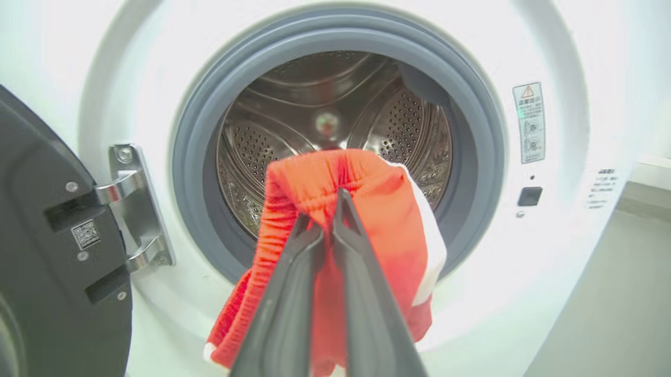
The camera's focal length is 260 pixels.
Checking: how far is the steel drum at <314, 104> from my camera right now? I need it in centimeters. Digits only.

59.9

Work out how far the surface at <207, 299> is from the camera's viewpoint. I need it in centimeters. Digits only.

32.6

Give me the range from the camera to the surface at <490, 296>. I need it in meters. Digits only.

0.332

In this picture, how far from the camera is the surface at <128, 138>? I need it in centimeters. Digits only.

23.9

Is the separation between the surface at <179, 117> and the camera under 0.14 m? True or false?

False

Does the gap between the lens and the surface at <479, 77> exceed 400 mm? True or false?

False

